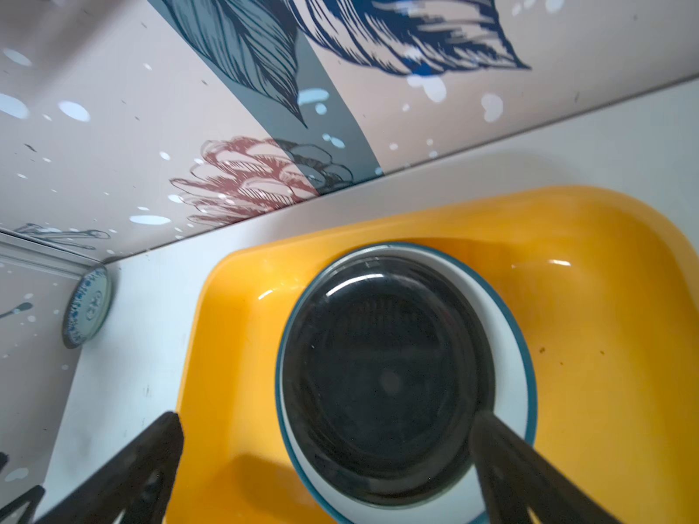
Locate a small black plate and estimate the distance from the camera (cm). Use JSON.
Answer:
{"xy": [385, 386], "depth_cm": 21.7}

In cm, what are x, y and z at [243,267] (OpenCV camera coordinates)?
(-11.0, 0.6, 29.6)

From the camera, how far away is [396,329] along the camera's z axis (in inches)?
8.83

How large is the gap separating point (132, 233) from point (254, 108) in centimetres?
36.3

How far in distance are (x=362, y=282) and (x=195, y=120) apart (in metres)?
0.224

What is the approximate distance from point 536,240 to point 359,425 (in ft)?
0.574

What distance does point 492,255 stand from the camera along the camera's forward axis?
0.784ft

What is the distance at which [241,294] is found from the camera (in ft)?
1.051

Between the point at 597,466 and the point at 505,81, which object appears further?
the point at 505,81

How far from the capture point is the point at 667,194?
0.218 m

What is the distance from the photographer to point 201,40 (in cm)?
21.5

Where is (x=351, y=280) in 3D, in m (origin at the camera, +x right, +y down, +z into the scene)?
(0.000, 0.014, 0.242)

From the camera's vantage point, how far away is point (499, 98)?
264 mm

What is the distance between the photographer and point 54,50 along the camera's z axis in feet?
0.704

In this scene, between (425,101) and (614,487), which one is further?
(425,101)

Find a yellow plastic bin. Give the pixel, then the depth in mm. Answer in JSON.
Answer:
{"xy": [612, 339], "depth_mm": 206}

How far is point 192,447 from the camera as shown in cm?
26.3

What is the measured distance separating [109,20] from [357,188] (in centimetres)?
24.7

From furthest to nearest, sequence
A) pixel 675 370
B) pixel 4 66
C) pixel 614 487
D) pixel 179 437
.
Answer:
pixel 4 66 → pixel 614 487 → pixel 675 370 → pixel 179 437

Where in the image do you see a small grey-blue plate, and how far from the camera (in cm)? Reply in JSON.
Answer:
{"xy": [88, 313], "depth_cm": 52.3}
